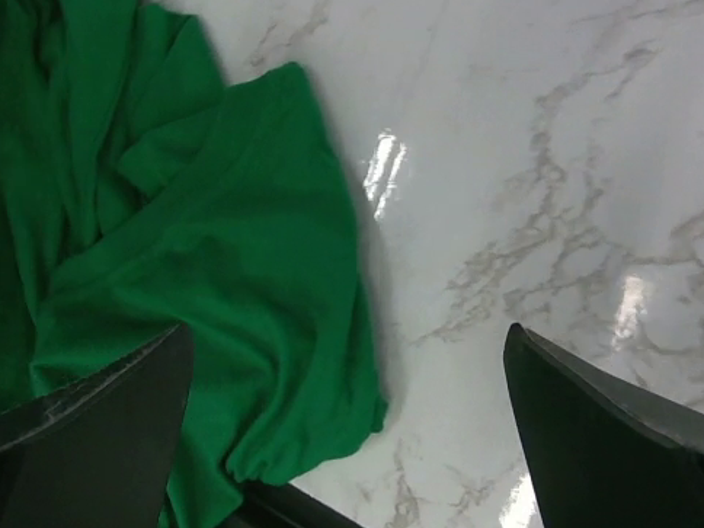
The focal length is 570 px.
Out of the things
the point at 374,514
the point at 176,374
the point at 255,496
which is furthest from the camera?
the point at 255,496

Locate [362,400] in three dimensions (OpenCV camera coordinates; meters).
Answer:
(0.005, 0.062, 0.257)

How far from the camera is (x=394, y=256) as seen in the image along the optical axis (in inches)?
10.60

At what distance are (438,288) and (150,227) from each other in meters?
0.141

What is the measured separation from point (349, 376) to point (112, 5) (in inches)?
8.51

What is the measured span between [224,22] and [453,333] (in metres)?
0.193

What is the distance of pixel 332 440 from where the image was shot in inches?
10.32

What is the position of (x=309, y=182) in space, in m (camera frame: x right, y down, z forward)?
(-0.020, -0.037, 0.259)

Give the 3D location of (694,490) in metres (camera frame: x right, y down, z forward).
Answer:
(0.041, 0.027, 0.067)

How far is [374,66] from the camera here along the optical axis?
26.4 centimetres

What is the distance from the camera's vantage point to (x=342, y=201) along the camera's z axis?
25.8 centimetres

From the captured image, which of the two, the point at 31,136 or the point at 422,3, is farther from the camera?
the point at 31,136

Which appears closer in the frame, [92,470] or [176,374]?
[92,470]

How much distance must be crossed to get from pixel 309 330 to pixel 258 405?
4.6 centimetres

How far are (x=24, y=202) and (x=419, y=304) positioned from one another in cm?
22.5

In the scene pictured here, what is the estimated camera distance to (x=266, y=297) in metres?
0.258

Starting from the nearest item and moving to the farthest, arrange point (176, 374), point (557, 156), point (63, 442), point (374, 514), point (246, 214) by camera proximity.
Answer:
point (63, 442)
point (176, 374)
point (557, 156)
point (246, 214)
point (374, 514)

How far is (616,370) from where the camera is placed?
0.786 ft

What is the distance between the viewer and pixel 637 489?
80 millimetres

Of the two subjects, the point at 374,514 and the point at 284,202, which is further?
the point at 374,514

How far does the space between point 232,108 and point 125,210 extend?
0.078 meters

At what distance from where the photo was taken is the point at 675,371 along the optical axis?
0.759ft

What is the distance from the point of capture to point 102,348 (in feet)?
0.883
